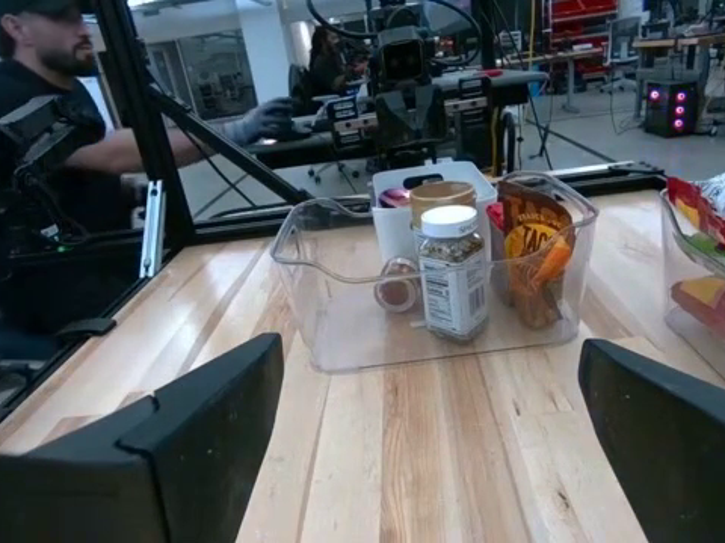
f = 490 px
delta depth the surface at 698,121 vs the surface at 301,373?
approximately 3654 millimeters
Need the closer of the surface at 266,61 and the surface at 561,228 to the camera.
the surface at 561,228
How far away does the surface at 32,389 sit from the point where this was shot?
approximately 462 millimeters
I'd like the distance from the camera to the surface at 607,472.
approximately 272 millimeters
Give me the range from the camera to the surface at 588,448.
approximately 291 millimeters
